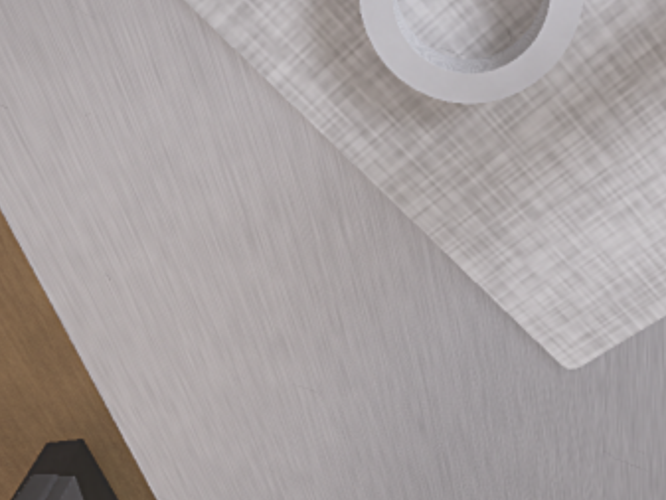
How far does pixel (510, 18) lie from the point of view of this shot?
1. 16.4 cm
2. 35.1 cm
2.
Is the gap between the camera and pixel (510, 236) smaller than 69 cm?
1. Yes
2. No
1.
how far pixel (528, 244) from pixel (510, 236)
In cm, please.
1.3 cm
